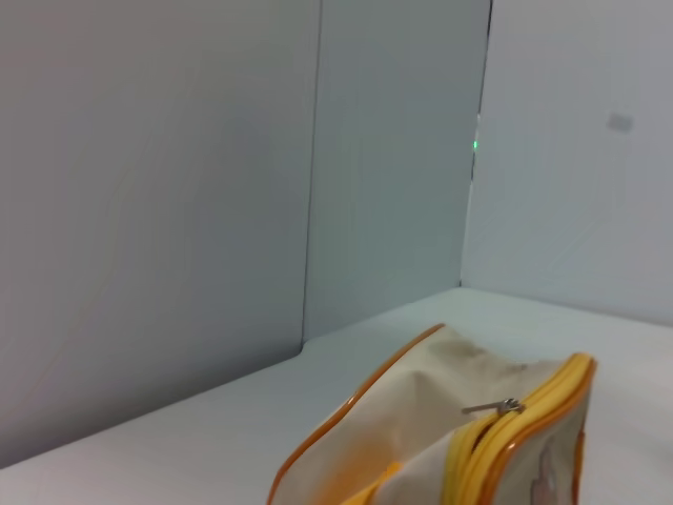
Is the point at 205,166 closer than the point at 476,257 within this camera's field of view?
Yes

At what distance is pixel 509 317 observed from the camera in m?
0.884

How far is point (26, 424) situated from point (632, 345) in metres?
0.672

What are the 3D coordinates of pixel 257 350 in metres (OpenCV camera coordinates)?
(-0.074, 0.098, 0.654)

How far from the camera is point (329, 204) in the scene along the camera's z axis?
2.360 ft

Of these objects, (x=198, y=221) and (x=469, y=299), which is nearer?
(x=198, y=221)

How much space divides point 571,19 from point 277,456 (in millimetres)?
740

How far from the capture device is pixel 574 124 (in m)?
0.916

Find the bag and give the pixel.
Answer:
[410,422]

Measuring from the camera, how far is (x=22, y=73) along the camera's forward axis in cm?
41.8

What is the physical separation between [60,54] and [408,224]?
0.536 metres

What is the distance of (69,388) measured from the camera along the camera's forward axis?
48.4 cm

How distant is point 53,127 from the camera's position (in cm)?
44.1

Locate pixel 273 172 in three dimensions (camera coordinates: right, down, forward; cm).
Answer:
(-5.5, -8.3, 63.3)

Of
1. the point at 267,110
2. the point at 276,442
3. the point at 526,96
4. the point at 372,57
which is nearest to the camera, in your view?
the point at 276,442

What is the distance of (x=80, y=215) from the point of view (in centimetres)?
46.8

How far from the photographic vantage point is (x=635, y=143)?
0.873m

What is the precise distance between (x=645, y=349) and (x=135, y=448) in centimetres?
60.1
